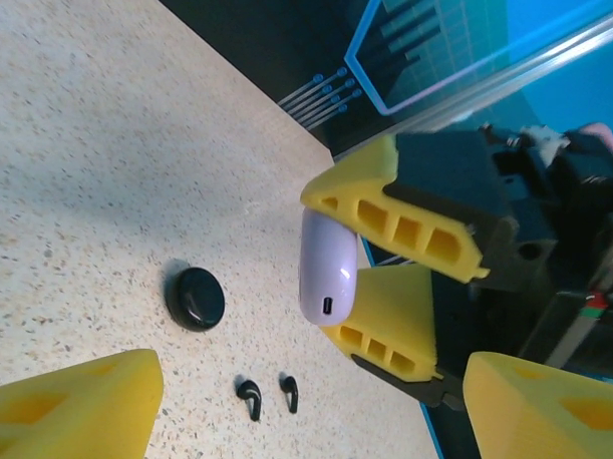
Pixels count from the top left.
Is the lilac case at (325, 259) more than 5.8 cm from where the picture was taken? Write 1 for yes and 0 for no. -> 1
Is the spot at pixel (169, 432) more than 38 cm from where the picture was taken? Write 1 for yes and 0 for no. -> 0
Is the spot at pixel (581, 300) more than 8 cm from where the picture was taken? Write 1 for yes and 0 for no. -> 1
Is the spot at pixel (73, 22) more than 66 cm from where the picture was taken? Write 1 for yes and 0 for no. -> 0
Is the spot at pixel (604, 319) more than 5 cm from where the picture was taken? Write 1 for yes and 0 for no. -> 1
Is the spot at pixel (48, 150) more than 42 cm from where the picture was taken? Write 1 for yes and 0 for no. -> 0
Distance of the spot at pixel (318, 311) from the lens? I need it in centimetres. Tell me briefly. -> Maybe 13.6 cm.
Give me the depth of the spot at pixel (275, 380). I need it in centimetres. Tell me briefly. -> The depth is 35.6 cm.
